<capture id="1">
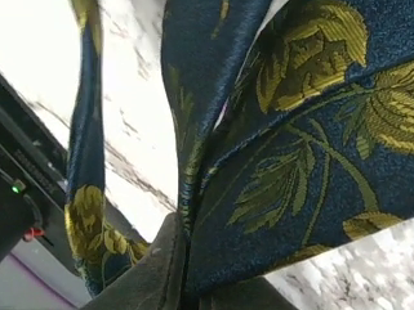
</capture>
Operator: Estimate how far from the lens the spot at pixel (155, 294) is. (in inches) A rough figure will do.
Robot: 3 inches
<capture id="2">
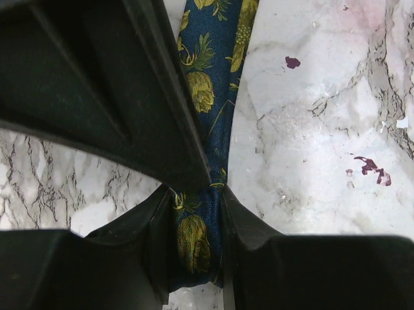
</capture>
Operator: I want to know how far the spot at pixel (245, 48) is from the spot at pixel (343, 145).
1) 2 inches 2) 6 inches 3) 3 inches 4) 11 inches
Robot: 3)
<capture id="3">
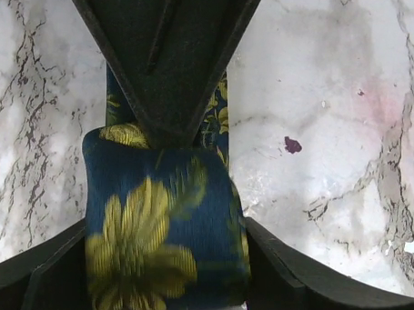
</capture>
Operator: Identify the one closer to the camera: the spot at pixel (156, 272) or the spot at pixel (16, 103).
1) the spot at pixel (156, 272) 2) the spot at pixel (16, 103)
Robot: 1)
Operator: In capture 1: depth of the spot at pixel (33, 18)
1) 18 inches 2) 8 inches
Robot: 2)
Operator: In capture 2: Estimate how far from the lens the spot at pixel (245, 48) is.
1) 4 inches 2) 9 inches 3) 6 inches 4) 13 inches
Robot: 3)
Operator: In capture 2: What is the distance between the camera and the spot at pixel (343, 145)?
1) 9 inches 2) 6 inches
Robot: 2)
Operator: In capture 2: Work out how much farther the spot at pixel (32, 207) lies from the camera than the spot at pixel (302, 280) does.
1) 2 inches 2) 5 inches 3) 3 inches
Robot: 2)
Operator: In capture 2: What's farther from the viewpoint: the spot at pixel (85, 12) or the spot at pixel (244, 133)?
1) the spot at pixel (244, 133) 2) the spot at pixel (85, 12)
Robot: 1)
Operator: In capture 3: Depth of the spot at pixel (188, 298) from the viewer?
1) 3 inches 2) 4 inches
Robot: 2)
